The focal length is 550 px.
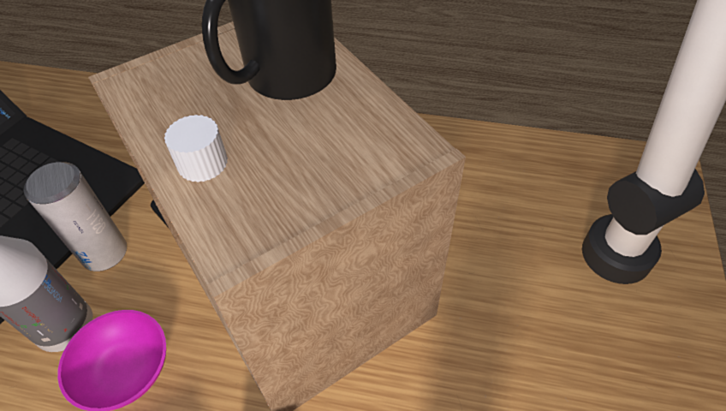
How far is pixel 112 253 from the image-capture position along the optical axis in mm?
610

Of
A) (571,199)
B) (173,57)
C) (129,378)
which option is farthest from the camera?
(571,199)

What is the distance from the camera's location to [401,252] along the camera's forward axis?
1.401 ft

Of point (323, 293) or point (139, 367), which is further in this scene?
point (139, 367)

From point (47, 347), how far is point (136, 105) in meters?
0.295

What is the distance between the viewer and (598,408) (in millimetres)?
518

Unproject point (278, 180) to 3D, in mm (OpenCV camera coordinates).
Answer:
(-58, -17, 375)

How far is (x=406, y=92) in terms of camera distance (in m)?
2.205

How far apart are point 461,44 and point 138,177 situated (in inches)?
77.25

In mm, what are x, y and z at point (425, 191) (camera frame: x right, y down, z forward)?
(44, -10, 383)

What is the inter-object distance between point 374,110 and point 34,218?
47.9cm

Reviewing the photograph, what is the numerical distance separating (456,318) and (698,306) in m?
0.257

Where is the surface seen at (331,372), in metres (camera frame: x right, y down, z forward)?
(-0.029, 0.157, 0.513)

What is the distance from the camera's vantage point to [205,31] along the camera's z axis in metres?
0.350

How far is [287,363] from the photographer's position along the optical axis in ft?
1.452

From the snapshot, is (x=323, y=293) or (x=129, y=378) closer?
(x=323, y=293)

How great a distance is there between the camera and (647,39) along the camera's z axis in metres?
2.377

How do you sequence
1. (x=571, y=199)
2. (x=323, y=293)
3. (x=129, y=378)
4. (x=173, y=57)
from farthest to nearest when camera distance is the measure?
(x=571, y=199)
(x=129, y=378)
(x=173, y=57)
(x=323, y=293)

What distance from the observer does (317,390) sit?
52.3 cm

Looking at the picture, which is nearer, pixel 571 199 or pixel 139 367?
pixel 139 367

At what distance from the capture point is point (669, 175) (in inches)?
19.02

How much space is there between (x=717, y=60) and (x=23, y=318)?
2.036ft

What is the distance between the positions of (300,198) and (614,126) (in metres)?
1.987
